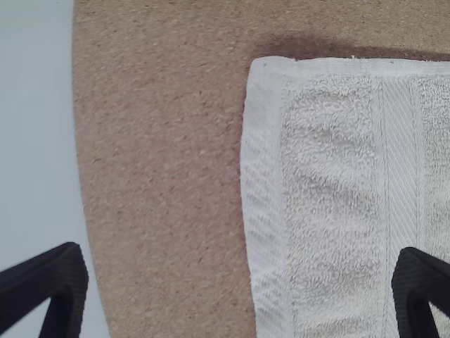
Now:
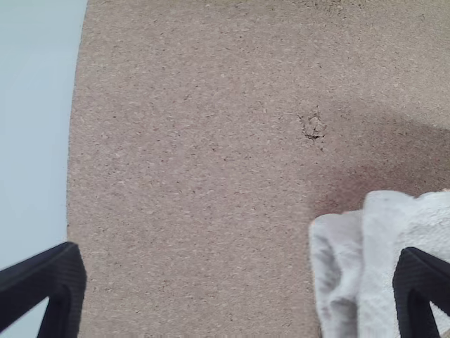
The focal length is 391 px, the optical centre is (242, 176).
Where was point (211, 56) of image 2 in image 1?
[216, 214]
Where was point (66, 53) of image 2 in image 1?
[73, 220]
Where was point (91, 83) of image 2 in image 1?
[106, 250]
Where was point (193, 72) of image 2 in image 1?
[202, 233]
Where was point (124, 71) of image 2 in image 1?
[135, 238]
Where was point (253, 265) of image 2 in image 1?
out of view
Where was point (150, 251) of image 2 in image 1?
out of view
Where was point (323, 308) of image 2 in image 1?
out of view
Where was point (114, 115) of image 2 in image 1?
[137, 279]
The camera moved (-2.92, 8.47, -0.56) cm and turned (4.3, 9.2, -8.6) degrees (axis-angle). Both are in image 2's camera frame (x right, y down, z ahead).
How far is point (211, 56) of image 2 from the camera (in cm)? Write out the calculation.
Same point in image 1: (216, 214)
Lens distortion: too large to triangulate
Depth by eye ≈ 18.0 cm
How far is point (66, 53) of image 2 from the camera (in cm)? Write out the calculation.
Same point in image 1: (73, 220)
Lens distortion: too large to triangulate
Depth by eye ≈ 17.3 cm
